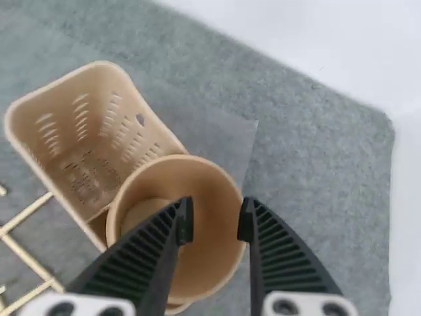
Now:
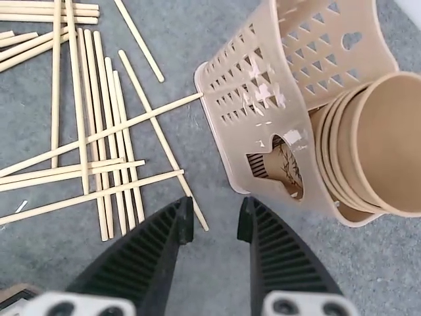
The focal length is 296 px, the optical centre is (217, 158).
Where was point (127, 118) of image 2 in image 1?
out of view
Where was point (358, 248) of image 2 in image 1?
hidden
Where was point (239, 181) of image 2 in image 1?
hidden
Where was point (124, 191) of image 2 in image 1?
out of view
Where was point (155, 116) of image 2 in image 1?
[8, 233]
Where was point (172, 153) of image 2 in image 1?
[38, 262]
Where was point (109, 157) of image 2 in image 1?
out of view
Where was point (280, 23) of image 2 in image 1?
[84, 113]
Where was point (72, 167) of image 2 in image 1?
out of view
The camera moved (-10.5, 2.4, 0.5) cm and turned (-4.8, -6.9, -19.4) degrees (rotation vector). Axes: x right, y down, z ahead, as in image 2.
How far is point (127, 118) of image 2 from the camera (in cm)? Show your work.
Same point in image 1: out of view, so can't triangulate
Depth by eye ~ 28.6 cm
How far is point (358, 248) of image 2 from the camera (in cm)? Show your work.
Same point in image 1: hidden, so can't triangulate
Depth by eye ~ 38.0 cm
